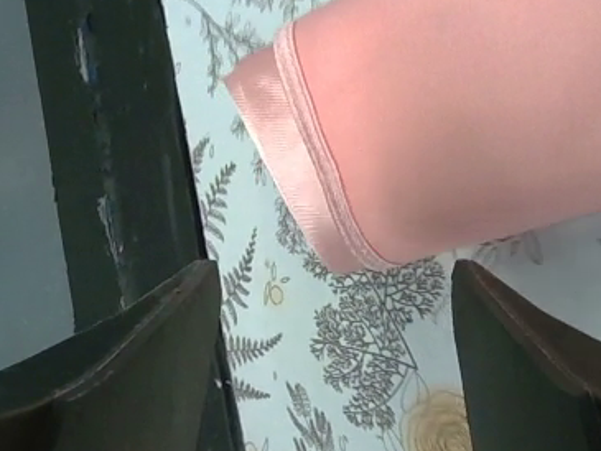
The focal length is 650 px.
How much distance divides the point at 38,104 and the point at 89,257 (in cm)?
10.0

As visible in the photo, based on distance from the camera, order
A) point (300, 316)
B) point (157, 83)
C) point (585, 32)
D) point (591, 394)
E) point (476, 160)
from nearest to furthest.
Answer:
point (591, 394) → point (585, 32) → point (476, 160) → point (300, 316) → point (157, 83)

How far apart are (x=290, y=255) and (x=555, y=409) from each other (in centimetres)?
17.9

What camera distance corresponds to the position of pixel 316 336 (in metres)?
0.247

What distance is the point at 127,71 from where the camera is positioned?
318 millimetres

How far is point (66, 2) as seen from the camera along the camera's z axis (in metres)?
0.351

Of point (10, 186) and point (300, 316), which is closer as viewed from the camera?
point (300, 316)

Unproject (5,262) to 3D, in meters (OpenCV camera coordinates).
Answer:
(-0.194, 0.024, 0.438)

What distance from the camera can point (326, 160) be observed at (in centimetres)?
19.3

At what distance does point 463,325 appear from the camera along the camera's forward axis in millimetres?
134

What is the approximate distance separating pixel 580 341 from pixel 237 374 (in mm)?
206

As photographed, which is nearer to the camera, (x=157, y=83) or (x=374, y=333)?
(x=374, y=333)

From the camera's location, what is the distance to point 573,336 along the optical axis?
0.096 meters

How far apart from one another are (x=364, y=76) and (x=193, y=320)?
0.301 feet

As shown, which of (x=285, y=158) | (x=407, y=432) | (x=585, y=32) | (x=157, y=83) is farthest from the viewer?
(x=157, y=83)

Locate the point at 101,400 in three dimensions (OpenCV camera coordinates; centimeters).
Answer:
(-2.4, 2.1, 8.0)

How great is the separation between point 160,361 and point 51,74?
31.1 centimetres

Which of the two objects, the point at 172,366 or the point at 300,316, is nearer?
the point at 172,366

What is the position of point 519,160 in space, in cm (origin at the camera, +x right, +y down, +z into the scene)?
(5.5, -1.6, 15.9)

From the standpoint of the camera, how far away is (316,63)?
190mm

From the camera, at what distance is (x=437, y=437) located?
21.5 cm

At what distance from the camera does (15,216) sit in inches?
16.60

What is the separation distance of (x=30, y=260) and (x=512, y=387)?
1.227 ft
